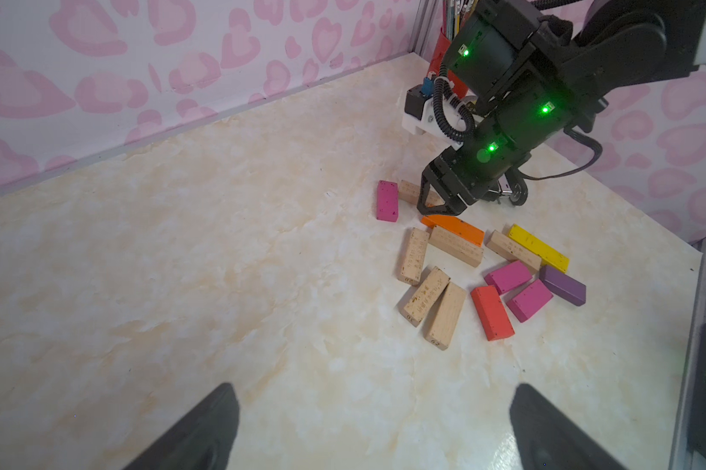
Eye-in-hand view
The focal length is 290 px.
Q: If a sideways scanning beam hits the laid block at (x=561, y=285) after the plain wooden block at (x=441, y=331), is it travelling toward the left or right?
A: Right.
Q: To drag the laid block at (x=561, y=285) away from the centre of the photo, which way should it be pulled, right or left?
A: Right.
Q: From the camera's view, to sweep the plain wooden block at (x=441, y=331) away from the gripper, do you sweep to the right?
A: Yes.
